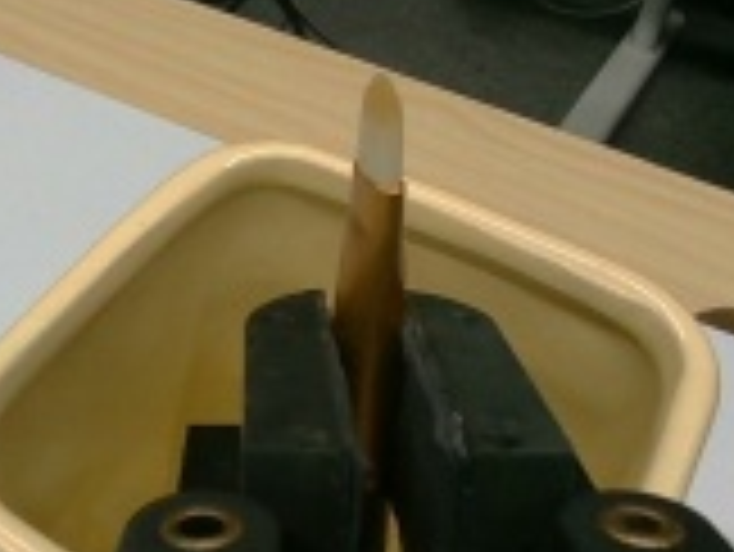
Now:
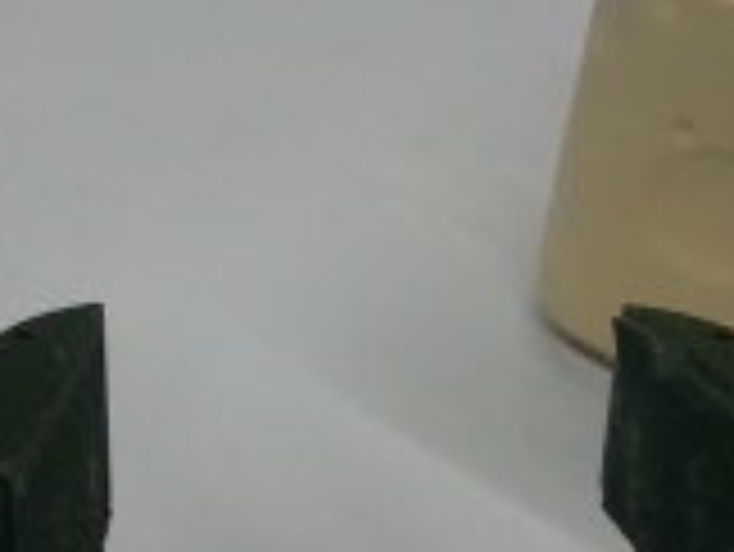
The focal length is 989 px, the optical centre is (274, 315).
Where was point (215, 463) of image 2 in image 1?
out of view
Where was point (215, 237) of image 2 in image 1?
out of view
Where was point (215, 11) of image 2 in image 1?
out of view
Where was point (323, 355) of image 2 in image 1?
out of view
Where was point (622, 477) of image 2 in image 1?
on the gripper
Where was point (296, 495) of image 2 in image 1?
out of view
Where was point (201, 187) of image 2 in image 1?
out of view
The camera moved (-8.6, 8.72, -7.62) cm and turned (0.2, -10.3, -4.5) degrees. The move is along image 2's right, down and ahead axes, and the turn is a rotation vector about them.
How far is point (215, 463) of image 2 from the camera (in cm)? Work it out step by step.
In image 1: out of view, so can't triangulate
Depth ≈ 24.1 cm
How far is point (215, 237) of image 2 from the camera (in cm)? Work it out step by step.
In image 1: out of view, so can't triangulate
Depth ≈ 29.9 cm
